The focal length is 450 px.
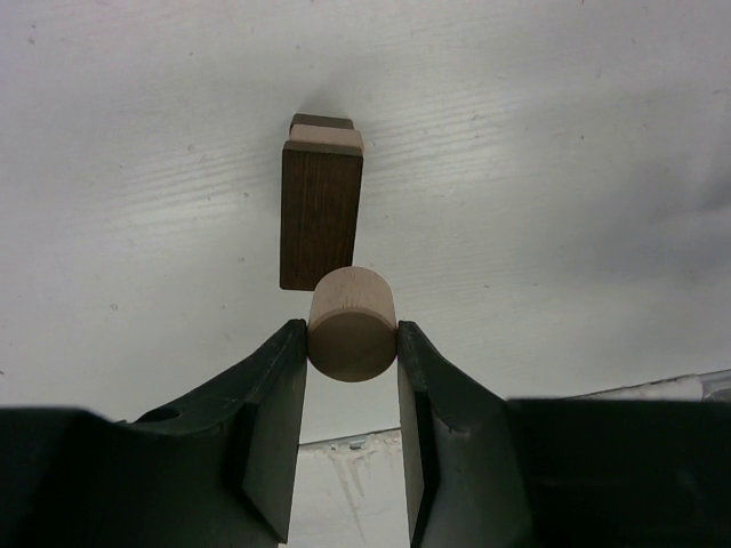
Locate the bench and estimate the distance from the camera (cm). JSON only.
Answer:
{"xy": [548, 172], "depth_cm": 25.6}

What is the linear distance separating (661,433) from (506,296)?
0.270 m

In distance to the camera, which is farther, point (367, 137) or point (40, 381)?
point (40, 381)

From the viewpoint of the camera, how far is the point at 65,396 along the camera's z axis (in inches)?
11.89

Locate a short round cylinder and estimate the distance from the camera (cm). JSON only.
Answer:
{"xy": [353, 306], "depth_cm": 13.5}

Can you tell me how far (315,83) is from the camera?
0.220m

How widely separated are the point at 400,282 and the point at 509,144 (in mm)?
103

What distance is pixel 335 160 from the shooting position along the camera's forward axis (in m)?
0.163

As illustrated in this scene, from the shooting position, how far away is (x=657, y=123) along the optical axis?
249 mm

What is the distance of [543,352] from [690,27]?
210mm

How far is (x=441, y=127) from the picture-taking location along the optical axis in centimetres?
23.7

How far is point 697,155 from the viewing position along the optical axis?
0.262 meters

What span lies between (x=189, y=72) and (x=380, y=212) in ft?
0.395

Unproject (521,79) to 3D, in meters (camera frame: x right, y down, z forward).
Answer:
(0.077, -0.103, 0.229)

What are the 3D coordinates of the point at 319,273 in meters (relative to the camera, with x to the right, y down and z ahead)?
(-0.023, -0.002, 0.188)

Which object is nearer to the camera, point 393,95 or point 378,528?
point 393,95

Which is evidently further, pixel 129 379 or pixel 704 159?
pixel 129 379

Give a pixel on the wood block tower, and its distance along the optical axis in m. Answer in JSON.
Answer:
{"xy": [321, 217], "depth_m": 0.174}

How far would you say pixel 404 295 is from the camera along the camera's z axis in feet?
0.939

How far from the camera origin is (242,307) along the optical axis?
28.0cm
